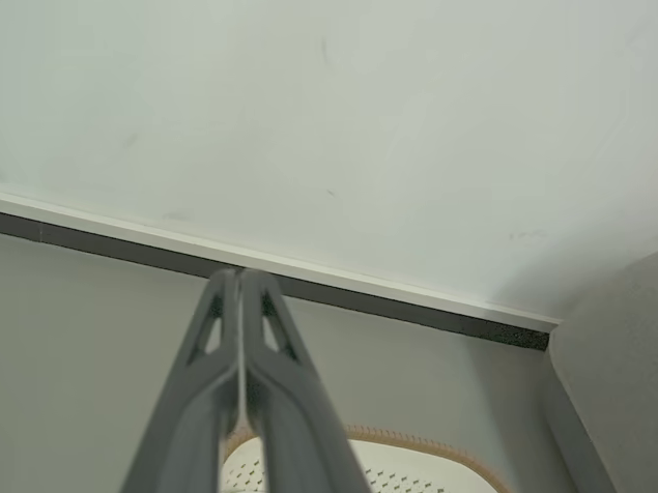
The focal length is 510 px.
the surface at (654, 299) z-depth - 25 inches
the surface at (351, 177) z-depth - 27 inches
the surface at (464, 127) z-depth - 26 inches
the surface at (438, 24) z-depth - 23 inches
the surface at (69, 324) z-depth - 24 inches
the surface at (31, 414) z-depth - 20 inches
